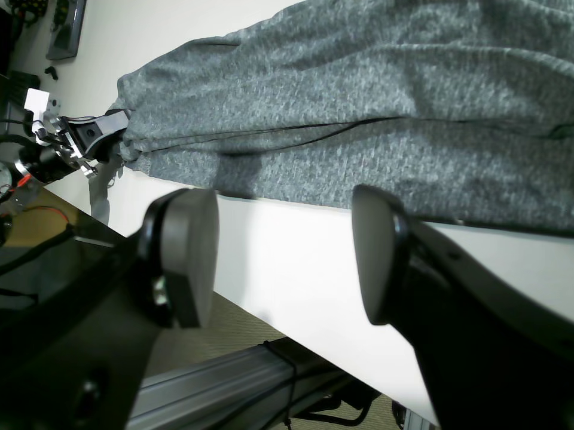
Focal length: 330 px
Please compute the straight-line distance between the spot at pixel [567, 110] and the spot at pixel [460, 372]. [cm]
Approximately 13.9cm.

is the spot at pixel [460, 372] further away than 8.3cm from cam
Write 1 for yes and 0 for no.
0

Would the spot at pixel [567, 110] be farther from the viewpoint than the spot at pixel [405, 377]? Write 1 for yes and 0 for no.
0

What distance separates the spot at pixel [377, 373] from the camera? [cm]
20.6cm or so.

Which one is deeper in the image, the spot at pixel [400, 262] or the spot at pixel [56, 65]?
The spot at pixel [56, 65], I'd say.

Depth reading at the spot at pixel [275, 264]? [cm]
That's 26.3cm.

what's the real distance the spot at pixel [405, 377] to the spot at pixel [56, 65]
[cm]
It comes to 78.0cm.

